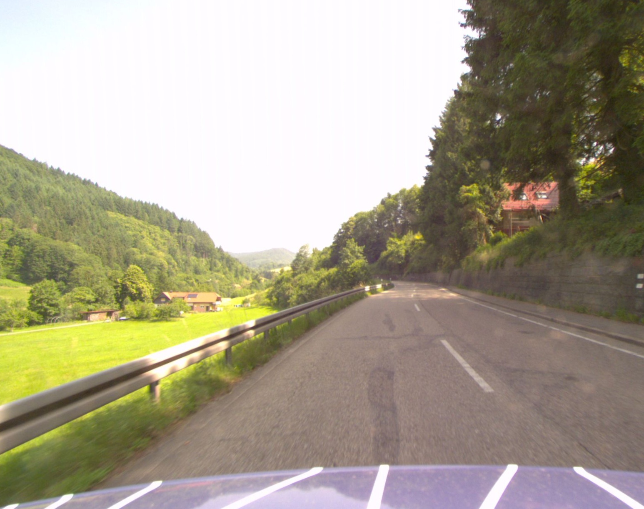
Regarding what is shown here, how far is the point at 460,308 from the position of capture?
18.4 metres

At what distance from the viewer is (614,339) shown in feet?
26.2

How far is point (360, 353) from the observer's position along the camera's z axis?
8.03 meters

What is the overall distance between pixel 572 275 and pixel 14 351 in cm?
8264

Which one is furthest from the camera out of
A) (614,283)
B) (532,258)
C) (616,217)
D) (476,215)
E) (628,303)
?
(476,215)

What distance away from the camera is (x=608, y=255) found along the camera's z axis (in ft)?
34.9

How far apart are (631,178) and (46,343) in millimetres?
94887

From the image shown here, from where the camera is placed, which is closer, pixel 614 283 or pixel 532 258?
pixel 614 283

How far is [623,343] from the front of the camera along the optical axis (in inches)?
298

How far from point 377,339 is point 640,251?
760 cm

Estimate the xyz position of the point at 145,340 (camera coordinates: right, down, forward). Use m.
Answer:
(-31.26, 16.09, 75.41)

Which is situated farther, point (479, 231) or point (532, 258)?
point (479, 231)

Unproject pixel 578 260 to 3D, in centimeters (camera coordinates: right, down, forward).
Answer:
(951, 21, 1259)

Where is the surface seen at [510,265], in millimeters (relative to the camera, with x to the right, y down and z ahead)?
(11526, 622, 21269)

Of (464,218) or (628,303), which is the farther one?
(464,218)

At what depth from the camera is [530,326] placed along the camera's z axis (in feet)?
36.6

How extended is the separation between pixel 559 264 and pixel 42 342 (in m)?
97.0

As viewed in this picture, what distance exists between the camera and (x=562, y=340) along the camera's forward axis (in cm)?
872

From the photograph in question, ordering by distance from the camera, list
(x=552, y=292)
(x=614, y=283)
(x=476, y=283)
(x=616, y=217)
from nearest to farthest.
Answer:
(x=614, y=283), (x=616, y=217), (x=552, y=292), (x=476, y=283)

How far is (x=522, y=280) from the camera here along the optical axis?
61.1 ft

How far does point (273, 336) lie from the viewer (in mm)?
8982

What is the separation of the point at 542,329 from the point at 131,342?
77.1m

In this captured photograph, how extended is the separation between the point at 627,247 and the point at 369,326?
8082mm
